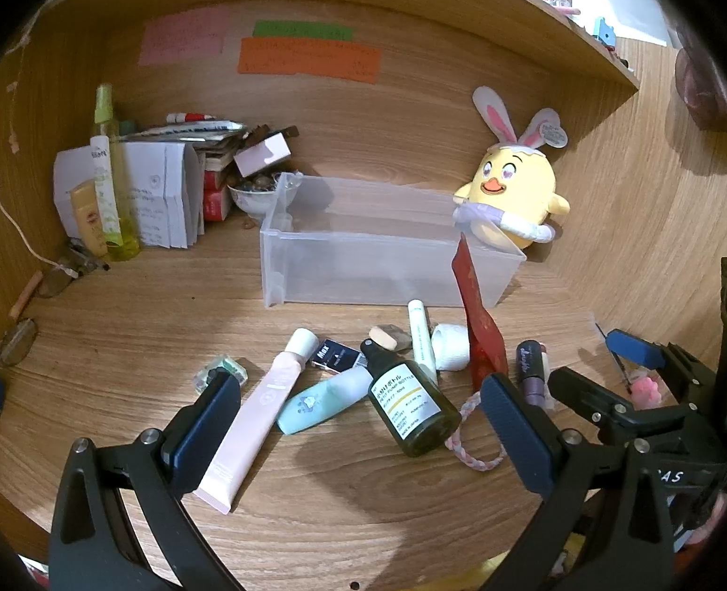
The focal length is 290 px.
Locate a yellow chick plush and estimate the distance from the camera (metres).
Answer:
[511, 200], 0.365 metres

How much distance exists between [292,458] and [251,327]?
120 millimetres

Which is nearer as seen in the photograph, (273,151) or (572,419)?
(572,419)

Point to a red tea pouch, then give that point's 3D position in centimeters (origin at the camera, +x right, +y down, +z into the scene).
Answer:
[478, 327], at (7.6, 2.1, 17.9)

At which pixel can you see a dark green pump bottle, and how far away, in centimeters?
(415,403), 15.5 centimeters

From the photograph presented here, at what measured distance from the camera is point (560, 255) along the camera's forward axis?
0.403 meters

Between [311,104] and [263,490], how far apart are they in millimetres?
463

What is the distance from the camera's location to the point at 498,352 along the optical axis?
192 mm

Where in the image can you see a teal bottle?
(324, 403)

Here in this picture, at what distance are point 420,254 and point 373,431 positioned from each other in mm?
150

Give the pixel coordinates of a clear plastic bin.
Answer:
[389, 276]

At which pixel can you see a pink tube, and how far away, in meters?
[253,422], 0.159 meters

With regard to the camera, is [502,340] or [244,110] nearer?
[502,340]

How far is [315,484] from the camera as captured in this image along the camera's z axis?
145 mm

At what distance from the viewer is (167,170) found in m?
0.239

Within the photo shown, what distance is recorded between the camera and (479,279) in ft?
0.915

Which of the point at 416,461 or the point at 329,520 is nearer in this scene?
the point at 329,520

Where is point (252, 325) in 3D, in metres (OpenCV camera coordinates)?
(-0.097, 0.026, 0.238)

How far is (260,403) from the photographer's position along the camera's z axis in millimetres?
170

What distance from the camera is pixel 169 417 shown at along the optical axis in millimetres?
154

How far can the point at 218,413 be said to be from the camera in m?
0.081

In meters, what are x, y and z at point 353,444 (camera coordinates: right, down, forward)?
(-0.006, 0.098, 0.172)

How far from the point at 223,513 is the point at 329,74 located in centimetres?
50.3
